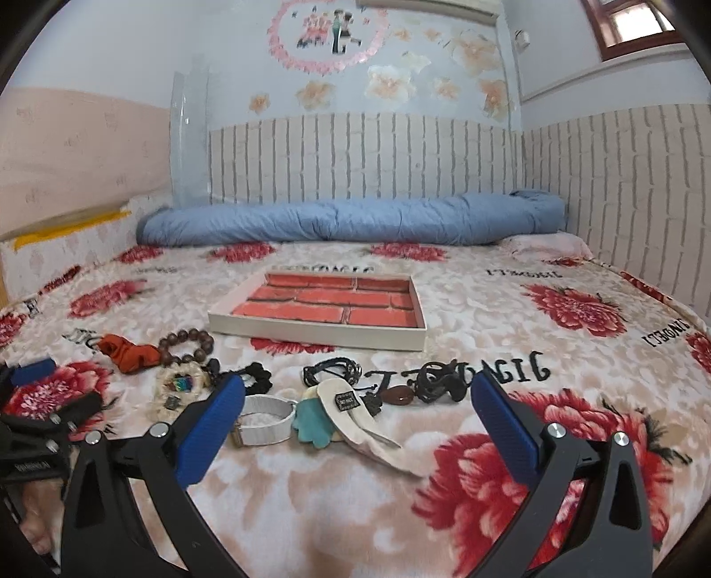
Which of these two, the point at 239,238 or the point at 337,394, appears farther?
the point at 239,238

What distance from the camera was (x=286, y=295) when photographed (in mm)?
537

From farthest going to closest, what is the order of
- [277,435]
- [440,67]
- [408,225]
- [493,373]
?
[440,67], [408,225], [493,373], [277,435]

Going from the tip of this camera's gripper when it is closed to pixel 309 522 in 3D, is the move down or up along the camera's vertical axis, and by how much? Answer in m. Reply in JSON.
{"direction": "down", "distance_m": 0.117}

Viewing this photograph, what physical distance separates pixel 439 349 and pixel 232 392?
0.312m

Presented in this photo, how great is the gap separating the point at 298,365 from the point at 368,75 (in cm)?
149.5

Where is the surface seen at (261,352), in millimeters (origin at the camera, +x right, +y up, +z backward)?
(-130, -83, -352)

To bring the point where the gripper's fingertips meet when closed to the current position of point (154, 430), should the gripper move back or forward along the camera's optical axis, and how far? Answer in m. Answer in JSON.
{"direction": "back", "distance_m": 0.070}

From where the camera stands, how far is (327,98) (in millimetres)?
1192

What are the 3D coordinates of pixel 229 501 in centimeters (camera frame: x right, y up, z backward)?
(-9.2, -15.1, -13.8)

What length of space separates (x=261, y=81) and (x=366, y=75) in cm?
59.0

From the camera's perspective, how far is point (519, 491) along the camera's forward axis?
140 millimetres

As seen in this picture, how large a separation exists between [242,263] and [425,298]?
0.545 meters

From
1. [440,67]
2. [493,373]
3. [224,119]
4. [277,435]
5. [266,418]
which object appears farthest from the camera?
[224,119]

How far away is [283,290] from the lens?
565mm

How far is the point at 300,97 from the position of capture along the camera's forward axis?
1188 mm

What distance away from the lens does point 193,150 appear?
1258 mm

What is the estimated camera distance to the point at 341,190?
4.515 ft

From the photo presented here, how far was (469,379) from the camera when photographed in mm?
290

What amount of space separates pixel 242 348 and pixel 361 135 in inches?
50.67

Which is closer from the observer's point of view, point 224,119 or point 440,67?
point 440,67

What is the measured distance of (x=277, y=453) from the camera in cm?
19.2

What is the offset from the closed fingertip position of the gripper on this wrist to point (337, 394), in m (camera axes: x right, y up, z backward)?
(-0.018, -0.052, -0.095)

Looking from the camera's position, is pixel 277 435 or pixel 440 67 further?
pixel 440 67

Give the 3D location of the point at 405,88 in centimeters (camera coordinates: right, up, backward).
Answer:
(26.4, 109.0, -115.7)

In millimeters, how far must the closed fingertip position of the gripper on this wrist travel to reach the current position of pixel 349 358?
229

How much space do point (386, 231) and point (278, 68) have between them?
46.19 inches
